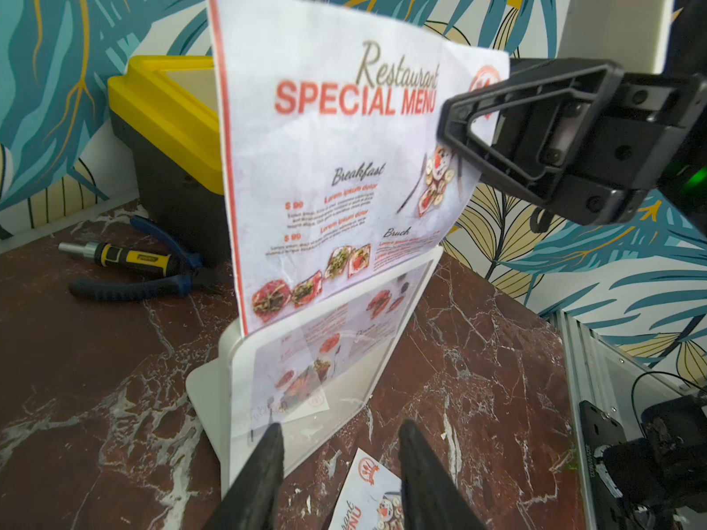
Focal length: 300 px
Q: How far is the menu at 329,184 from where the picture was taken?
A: 0.112 m
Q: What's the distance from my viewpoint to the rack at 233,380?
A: 0.127 m
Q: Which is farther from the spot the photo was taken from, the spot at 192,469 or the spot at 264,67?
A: the spot at 192,469
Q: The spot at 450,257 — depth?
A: 0.638 m
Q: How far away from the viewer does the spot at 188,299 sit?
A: 0.347 m
